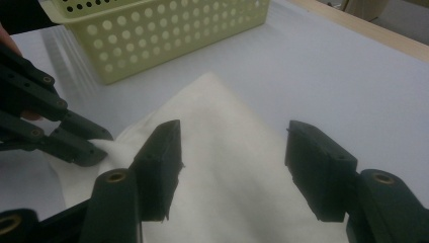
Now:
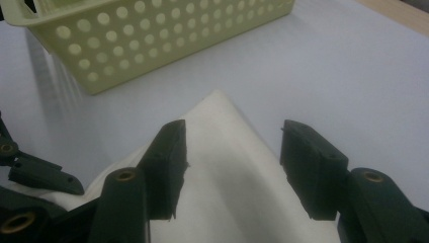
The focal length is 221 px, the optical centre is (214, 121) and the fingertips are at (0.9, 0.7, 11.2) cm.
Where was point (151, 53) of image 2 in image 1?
[155, 50]
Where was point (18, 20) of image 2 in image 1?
[60, 19]
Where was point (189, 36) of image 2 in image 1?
[185, 38]
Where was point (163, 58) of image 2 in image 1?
[164, 55]
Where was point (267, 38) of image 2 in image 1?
[247, 42]
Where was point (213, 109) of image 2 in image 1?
[207, 94]
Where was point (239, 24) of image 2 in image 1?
[223, 30]
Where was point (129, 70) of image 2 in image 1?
[136, 64]
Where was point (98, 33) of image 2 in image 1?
[117, 32]
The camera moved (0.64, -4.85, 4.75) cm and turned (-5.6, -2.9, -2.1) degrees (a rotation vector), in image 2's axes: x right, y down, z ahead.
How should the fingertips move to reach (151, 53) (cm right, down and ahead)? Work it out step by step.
Same point in image 1: (155, 50)
Lens distortion: small
Corrected for the turn = (155, 50) rotated by (5.6, 2.9, 2.1) degrees = (168, 24)
Parallax in y = 24 − 53 = -29 px
Pixels from centre = 24 − 121 = -97 px
Depth = (focal length × move down − pixels from centre × move ahead) ÷ parallax = (221 × (-4.85) − (-97) × 4.75) ÷ (-29) = (-1071.85 − (-460.75)) ÷ (-29) = -611.1 ÷ (-29) = 21.1 cm
Right of the camera = (x − centre x) × depth ÷ focal length = (151 − 214) × 21.1 ÷ 221 = -6.0 cm
Down from the camera = (y − centre y) × depth ÷ focal length = (53 − 121) × 21.1 ÷ 221 = -6.5 cm
Offset = (right, down, depth) − fingertips = (-6.0, -6.5, 21.1) − (0.9, 0.7, 11.2) = (-6.9, -7.2, 9.9) cm
Between the fingers? no
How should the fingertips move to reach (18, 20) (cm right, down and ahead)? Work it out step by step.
Same point in image 1: (60, 19)
Lens distortion: small
Corrected for the turn = (60, 19) rotated by (5.6, 2.9, 2.1) degrees = (73, -10)
Parallax in x = 73 − 18 = 55 px
Pixels from centre = 73 − 214 = -141 px
Depth = (focal length × move right − pixels from centre × move ahead) ÷ parallax = (221 × 0.64 − (-141) × 4.75) ÷ 55 = (141.44 − (-669.75)) ÷ 55 = 811.19 ÷ 55 = 14.7 cm
Right of the camera = (x − centre x) × depth ÷ focal length = (18 − 214) × 14.7 ÷ 221 = -13.0 cm
Down from the camera = (y − centre y) × depth ÷ focal length = (20 − 121) × 14.7 ÷ 221 = -6.7 cm
Offset = (right, down, depth) − fingertips = (-13.0, -6.7, 14.7) − (0.9, 0.7, 11.2) = (-13.9, -7.4, 3.5) cm
Between the fingers? no
